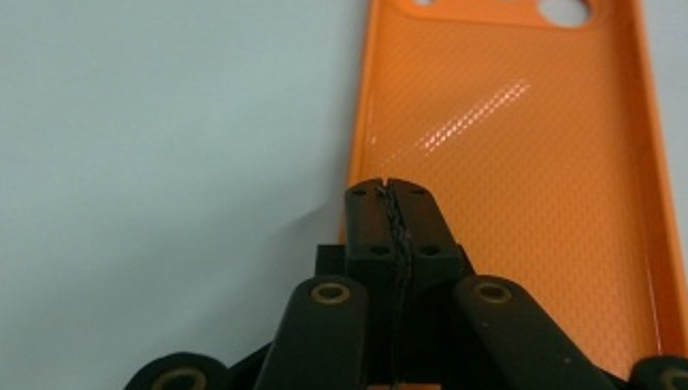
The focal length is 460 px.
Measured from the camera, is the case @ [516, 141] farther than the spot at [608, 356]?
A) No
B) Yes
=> B
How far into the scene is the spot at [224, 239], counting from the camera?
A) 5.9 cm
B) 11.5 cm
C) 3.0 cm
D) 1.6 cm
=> B
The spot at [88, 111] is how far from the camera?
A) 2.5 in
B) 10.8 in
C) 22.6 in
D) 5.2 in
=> D
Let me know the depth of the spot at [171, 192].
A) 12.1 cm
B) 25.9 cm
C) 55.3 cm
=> A
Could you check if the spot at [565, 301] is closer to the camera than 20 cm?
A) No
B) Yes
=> B
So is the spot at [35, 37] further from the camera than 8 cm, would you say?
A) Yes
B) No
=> A
